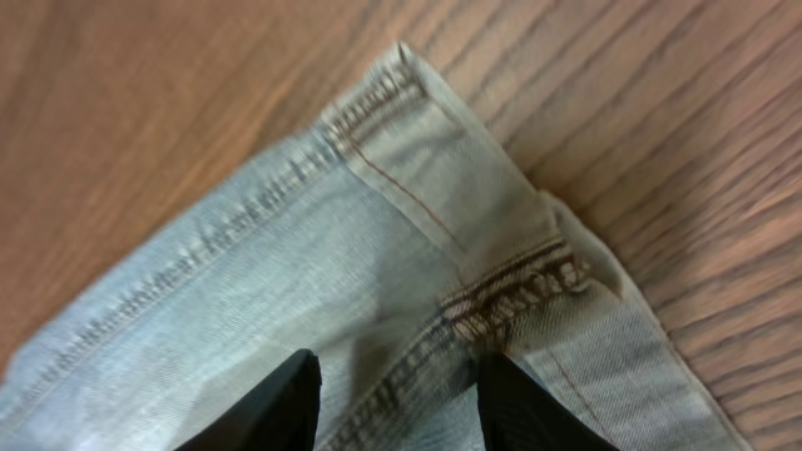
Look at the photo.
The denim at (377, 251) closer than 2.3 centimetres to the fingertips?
no
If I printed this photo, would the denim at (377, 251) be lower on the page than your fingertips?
no
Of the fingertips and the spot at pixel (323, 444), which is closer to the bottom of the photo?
the spot at pixel (323, 444)
